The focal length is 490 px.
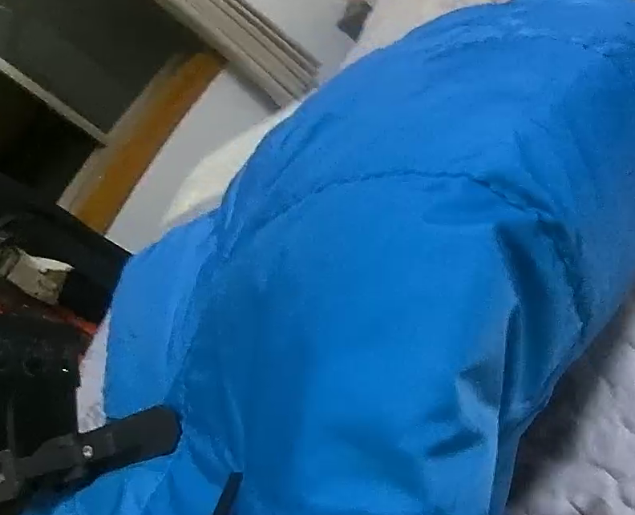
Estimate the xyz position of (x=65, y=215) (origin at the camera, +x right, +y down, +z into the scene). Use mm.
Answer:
(-808, -168, 1438)

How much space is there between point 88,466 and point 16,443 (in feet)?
0.135

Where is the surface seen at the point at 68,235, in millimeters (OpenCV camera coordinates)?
(-783, -98, 1416)

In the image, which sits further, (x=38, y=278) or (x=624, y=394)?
(x=38, y=278)

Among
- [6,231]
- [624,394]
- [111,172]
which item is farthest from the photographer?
[111,172]

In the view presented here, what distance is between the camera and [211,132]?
218.2cm

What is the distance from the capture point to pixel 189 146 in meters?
2.111

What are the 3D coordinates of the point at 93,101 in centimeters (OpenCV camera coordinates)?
(-97.2, -72.3, 193.0)

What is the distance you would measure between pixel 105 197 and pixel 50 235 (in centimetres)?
53.2

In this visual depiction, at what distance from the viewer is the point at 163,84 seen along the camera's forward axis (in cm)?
209.4

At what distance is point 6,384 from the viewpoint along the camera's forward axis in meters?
0.175

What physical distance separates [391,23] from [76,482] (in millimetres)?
2085

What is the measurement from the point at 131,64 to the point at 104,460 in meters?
2.252

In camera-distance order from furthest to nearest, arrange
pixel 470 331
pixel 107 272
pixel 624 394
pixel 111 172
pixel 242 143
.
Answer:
pixel 111 172 > pixel 107 272 > pixel 242 143 > pixel 624 394 > pixel 470 331

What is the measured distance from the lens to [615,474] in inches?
6.65

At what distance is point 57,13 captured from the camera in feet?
5.913

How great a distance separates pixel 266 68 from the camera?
221.9cm

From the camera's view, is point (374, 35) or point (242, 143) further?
point (374, 35)

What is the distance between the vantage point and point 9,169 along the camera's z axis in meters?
1.741

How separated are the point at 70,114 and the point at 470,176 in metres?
2.161

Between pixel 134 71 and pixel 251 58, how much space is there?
54.0cm

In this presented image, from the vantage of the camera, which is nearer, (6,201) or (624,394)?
(624,394)

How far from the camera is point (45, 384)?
0.648 ft
